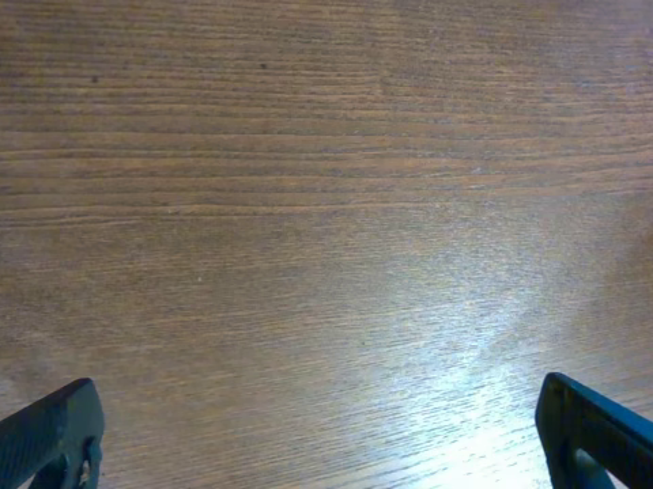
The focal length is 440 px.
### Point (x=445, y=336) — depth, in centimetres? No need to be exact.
Close to 23 cm.

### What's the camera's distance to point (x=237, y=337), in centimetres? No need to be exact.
Maybe 20 cm.

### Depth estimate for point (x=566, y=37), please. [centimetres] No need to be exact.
23 cm from the camera.

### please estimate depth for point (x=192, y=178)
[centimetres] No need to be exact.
19 cm from the camera.

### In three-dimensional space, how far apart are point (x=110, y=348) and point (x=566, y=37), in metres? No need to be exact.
roughly 0.27 m

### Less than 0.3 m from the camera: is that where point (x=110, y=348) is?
yes

